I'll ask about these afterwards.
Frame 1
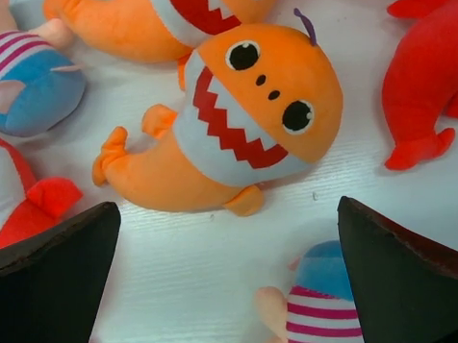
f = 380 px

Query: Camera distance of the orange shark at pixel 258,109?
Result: Around 9.7 inches
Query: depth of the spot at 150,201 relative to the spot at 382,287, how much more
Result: Around 8.3 inches
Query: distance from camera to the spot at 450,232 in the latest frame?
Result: Around 12.1 inches
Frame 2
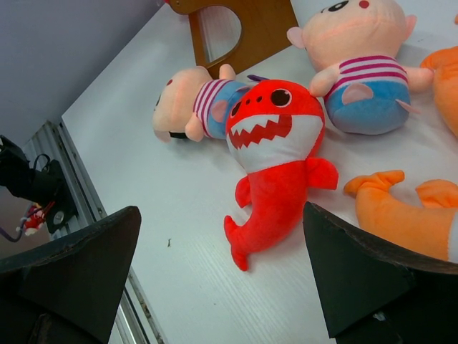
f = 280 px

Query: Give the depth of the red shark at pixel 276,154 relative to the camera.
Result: Around 11.5 inches
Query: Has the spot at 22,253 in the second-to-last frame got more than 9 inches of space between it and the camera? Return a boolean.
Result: False
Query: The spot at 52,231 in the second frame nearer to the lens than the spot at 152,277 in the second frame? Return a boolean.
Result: False
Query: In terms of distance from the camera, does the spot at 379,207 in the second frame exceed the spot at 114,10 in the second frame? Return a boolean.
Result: False
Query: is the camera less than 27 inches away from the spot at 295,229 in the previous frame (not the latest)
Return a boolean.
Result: True
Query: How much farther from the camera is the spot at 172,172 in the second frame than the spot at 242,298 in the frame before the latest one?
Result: 5.6 inches
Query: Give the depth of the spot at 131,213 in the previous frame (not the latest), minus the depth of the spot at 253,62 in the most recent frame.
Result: -5.0 inches
